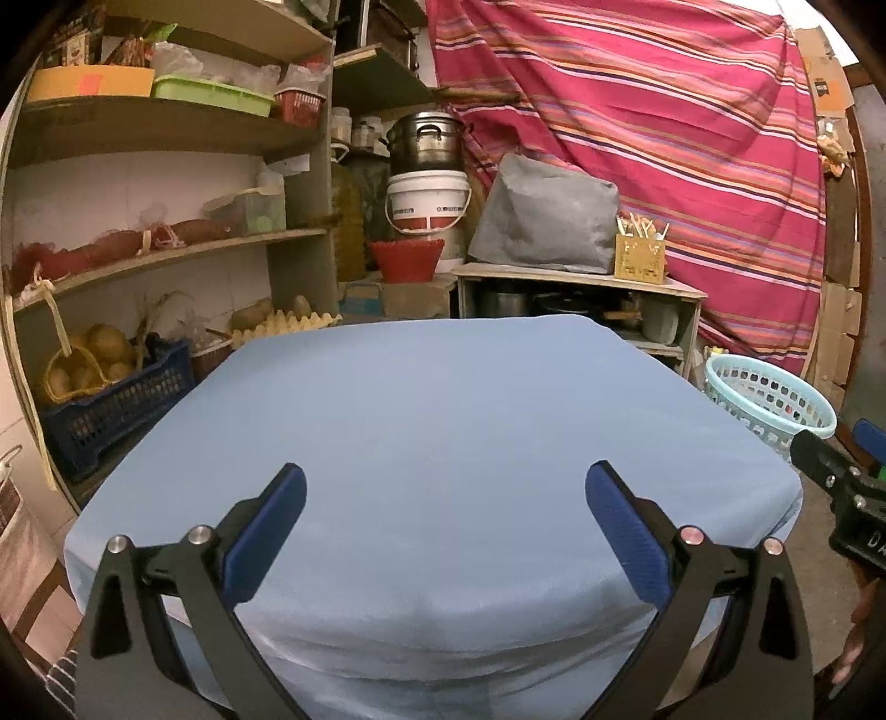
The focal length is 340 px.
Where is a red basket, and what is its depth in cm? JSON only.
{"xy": [404, 261], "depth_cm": 96.2}
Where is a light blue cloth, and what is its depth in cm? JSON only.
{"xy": [447, 576], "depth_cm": 17.9}
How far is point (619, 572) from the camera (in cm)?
16.4
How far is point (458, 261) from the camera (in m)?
1.206
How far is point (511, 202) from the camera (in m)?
0.989
